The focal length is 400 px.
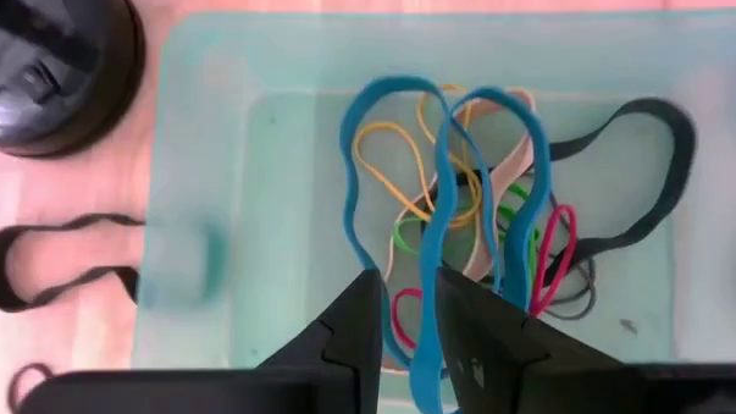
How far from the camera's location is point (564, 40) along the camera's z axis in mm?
214

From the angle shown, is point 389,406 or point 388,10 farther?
point 388,10

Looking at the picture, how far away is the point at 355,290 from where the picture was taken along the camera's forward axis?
0.089 m

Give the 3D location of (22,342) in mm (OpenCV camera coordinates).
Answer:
(-208, 82, 235)

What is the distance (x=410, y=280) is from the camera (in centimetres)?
21.0

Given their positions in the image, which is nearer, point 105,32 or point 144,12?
point 105,32

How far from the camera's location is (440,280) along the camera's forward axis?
0.099 metres

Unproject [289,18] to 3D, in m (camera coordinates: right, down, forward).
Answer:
(-0.046, -0.111, 0.235)

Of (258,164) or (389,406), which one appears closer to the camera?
(389,406)

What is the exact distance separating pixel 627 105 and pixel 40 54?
31.4cm

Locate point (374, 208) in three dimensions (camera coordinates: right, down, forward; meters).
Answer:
(0.003, 0.001, 0.217)

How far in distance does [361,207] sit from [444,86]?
8.1cm

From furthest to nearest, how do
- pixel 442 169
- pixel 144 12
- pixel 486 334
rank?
pixel 144 12 → pixel 442 169 → pixel 486 334

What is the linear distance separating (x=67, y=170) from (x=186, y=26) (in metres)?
0.115

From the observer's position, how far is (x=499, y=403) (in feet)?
0.215

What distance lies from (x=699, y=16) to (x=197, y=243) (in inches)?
11.78

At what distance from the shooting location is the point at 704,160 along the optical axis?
199 mm

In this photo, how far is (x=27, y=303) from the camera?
23.4 cm

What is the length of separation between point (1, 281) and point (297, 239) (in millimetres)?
182

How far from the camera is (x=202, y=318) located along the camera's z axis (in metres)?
0.221

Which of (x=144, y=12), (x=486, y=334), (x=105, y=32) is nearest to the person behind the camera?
(x=486, y=334)

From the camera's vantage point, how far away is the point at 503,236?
0.188 m
